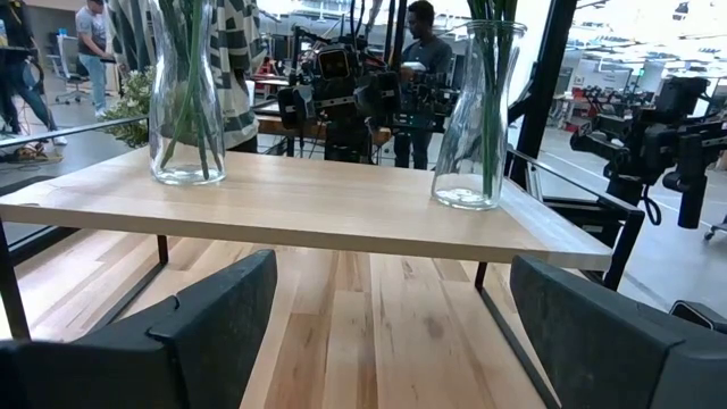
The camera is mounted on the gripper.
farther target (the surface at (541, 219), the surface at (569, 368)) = surface at (541, 219)
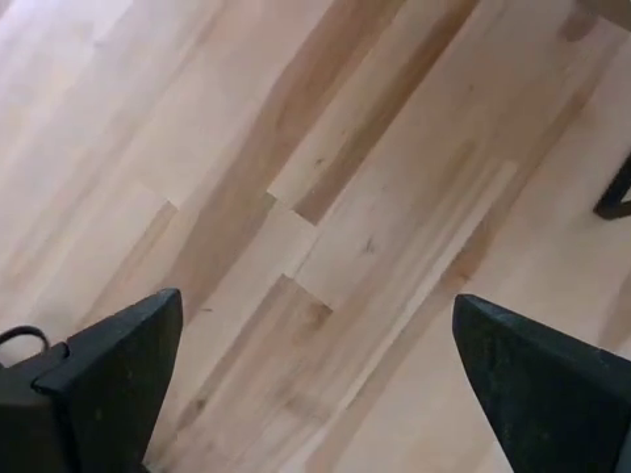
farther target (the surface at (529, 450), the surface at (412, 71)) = surface at (412, 71)
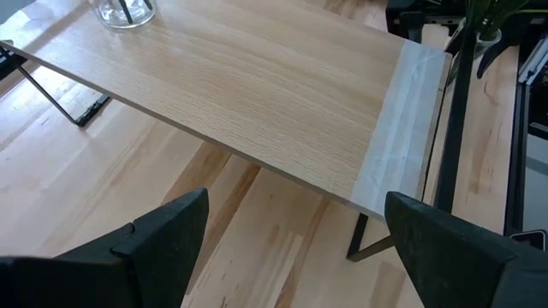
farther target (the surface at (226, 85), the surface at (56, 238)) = surface at (56, 238)
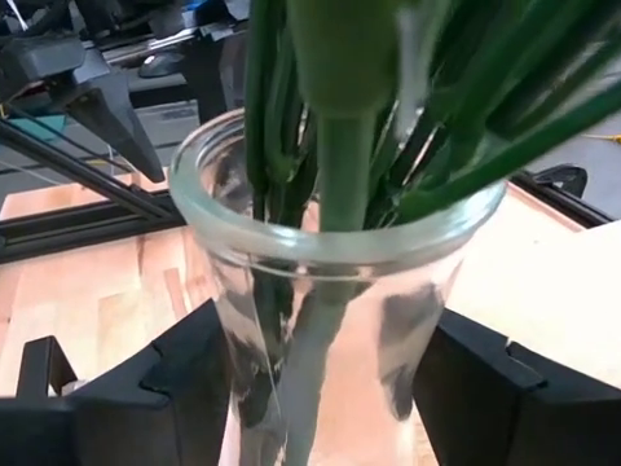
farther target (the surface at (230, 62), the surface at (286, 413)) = surface at (230, 62)
